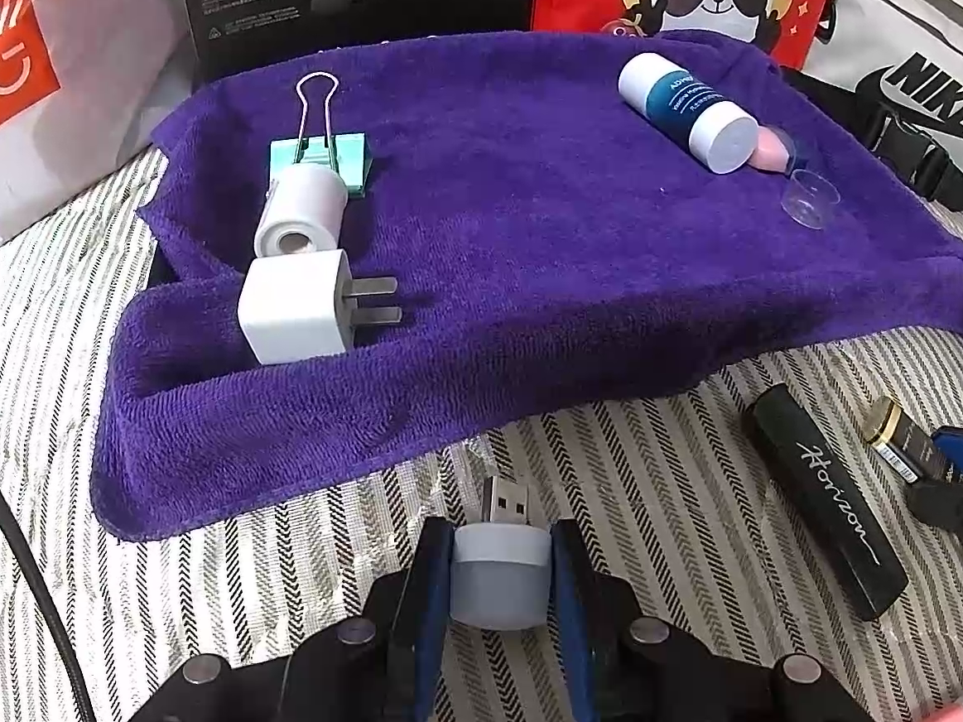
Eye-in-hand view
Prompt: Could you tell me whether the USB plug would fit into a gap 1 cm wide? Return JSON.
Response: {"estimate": false}

